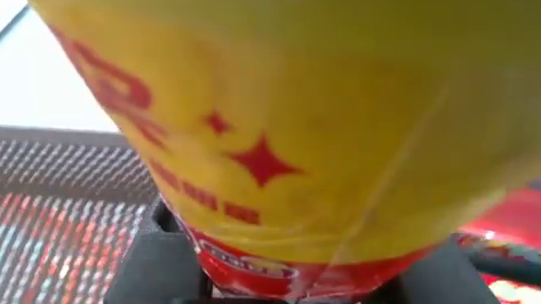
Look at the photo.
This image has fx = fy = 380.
Tell me how far into the scene the spot at pixel <81, 269> sits, measured from the camera. (in m)
Answer:
~0.328 meters
how far is the spot at pixel <138, 194> from the spot at pixel <31, 136> in real life
(in m)
Answer:
~0.108 meters
From where this photo was taken, how far away is the spot at pixel <31, 136>, in m?
Answer:
~0.317 meters
How far is the spot at pixel <54, 185> from where the picture was taken, in m?
Answer:
~0.354 meters
How far are the spot at pixel <54, 185> and the spot at pixel <13, 224> from each other, in m?
Answer:
~0.054 meters
what is distance of the spot at pixel <138, 194> to the camera
(in m)
Answer:
~0.353 meters
Compute the norm of the vector from the spot at pixel <80, 206> to the spot at pixel <111, 263>. (in m)
Answer:
~0.071 meters
What is the depth value of the spot at pixel <13, 224>, in m?
Answer:
~0.349 meters
